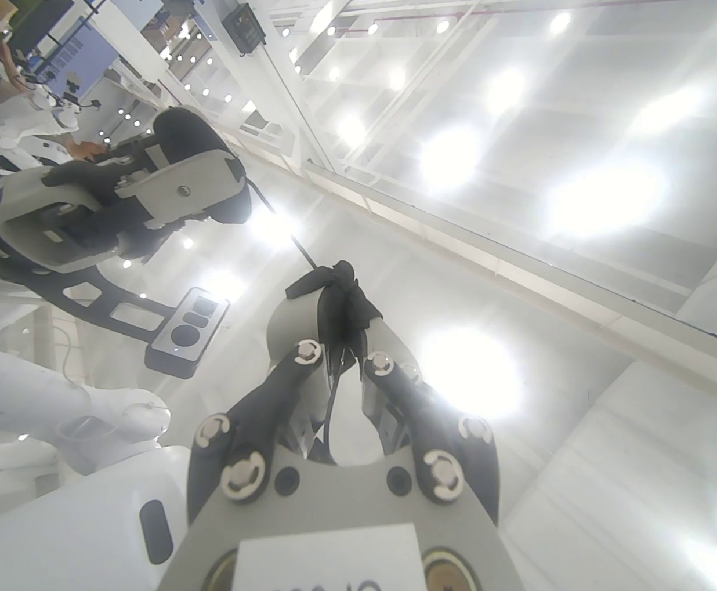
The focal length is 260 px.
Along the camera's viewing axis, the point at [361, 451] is 2.86 meters out.
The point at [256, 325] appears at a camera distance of 3.99 meters.
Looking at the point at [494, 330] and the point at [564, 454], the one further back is the point at [494, 330].
